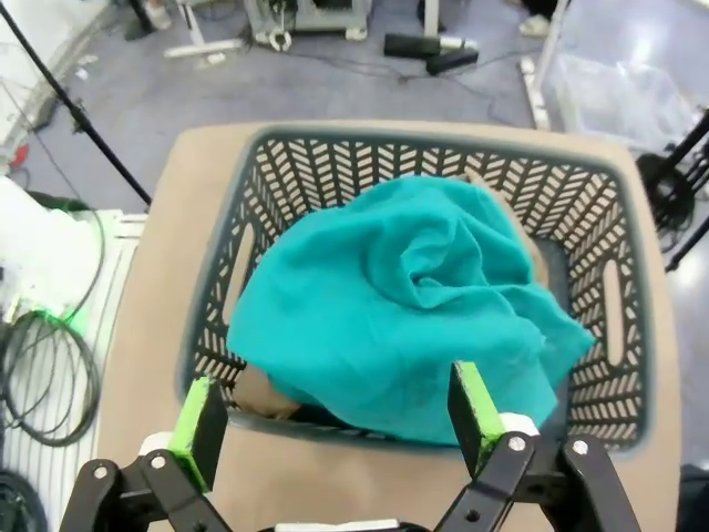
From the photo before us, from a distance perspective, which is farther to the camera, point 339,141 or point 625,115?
point 625,115

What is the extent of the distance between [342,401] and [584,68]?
2023 mm

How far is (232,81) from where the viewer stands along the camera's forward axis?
1.762 m

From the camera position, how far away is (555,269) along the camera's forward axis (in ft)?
1.194

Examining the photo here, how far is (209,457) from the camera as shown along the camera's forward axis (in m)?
0.113

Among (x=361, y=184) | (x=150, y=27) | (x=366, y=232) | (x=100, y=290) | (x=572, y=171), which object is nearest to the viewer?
(x=366, y=232)

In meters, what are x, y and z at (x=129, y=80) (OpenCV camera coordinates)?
(-1.304, -1.136, 1.887)

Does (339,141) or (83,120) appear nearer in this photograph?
(339,141)

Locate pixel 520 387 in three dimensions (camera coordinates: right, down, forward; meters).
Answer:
(0.091, 0.061, 0.205)

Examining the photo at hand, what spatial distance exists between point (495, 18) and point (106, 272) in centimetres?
235.0

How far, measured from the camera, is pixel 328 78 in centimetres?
171.5

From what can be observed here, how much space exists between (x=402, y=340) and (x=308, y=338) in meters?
0.037

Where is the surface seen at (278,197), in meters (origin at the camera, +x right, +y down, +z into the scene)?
(-0.069, -0.072, 0.360)

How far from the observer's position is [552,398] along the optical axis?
0.221m

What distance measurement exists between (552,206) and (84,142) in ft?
7.379

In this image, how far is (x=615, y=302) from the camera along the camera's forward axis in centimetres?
27.1

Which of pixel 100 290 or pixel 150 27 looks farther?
pixel 150 27

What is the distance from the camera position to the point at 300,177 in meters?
0.352

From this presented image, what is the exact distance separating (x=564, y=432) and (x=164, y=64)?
2439mm

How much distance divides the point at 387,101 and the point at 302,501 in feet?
5.385

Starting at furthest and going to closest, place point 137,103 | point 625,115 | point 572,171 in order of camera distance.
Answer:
point 137,103
point 625,115
point 572,171

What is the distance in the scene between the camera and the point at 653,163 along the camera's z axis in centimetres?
137.7

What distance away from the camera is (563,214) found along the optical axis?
0.333 meters
